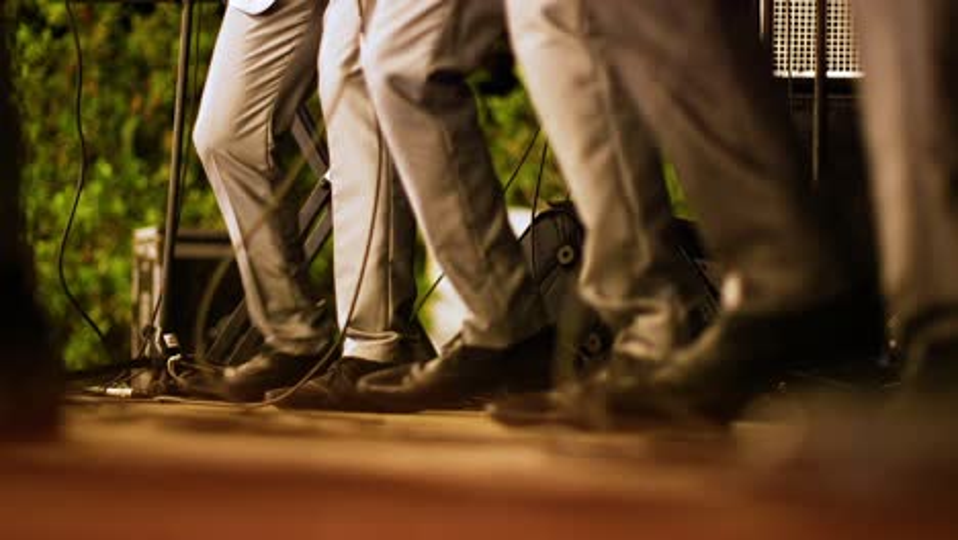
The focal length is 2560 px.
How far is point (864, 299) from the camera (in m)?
2.495
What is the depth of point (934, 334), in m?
2.300
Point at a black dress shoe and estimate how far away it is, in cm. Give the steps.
Position in the image: (750, 361)
Endpoints: (608, 408), (881, 316)
Apparent size = √((881 − 608)² + (408 − 316)²) = 288 px
Actual size ≈ 28.0 cm
Distance from the camera = focal length × actual size / apparent size = 2560 × 28.0 / 288 = 248.9 cm
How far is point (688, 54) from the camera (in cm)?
248.7
